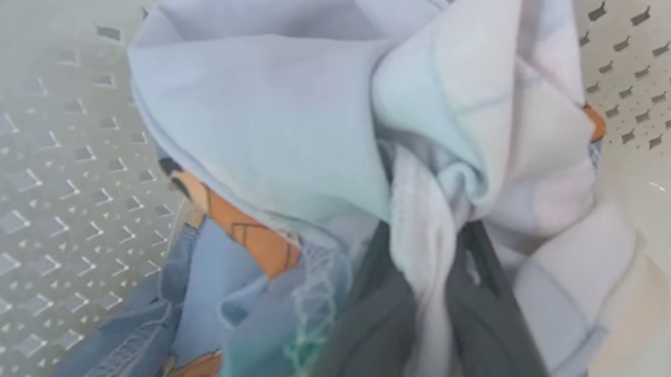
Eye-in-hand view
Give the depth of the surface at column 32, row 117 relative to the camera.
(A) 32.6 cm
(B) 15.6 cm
B
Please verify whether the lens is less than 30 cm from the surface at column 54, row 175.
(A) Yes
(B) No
A
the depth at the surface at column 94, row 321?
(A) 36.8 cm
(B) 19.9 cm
B
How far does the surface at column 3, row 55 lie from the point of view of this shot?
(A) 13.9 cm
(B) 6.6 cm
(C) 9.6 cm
A
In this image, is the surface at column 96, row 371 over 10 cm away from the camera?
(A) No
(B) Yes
B
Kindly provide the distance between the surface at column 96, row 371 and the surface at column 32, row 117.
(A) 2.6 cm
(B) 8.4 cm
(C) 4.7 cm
B
